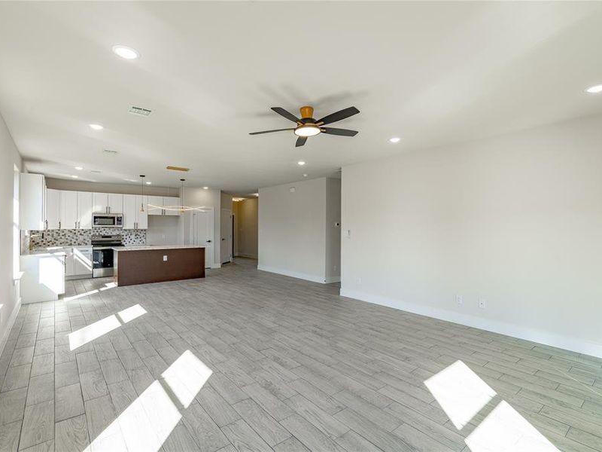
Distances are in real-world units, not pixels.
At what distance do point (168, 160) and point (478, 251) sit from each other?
18.4 feet

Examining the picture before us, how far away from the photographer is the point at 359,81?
267 cm

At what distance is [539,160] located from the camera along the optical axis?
3738mm

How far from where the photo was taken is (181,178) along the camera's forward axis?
26.3 feet

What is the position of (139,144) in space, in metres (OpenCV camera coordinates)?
(-2.53, -1.28, 4.82)

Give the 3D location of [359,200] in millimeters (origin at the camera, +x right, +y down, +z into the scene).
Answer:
(1171, -517, 5995)

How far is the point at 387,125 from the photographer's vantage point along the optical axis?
12.3 ft

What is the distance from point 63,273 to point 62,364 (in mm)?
3577

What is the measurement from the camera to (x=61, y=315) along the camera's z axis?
16.0 feet

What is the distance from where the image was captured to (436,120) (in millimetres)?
3559

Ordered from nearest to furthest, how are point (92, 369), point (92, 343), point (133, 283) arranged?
point (92, 369) → point (92, 343) → point (133, 283)

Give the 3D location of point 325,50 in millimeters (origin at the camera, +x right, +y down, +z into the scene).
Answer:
(183, -1295, 2221)

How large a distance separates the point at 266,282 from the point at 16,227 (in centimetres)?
479

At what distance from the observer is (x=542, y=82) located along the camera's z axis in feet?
8.63

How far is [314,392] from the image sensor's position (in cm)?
259

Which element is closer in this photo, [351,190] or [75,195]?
[351,190]

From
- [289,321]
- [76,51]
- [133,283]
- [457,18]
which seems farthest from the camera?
[133,283]

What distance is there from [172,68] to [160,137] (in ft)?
7.04

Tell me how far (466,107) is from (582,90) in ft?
3.17

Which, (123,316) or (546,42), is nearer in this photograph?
(546,42)

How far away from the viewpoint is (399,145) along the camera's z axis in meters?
4.69

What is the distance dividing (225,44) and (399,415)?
3031 mm
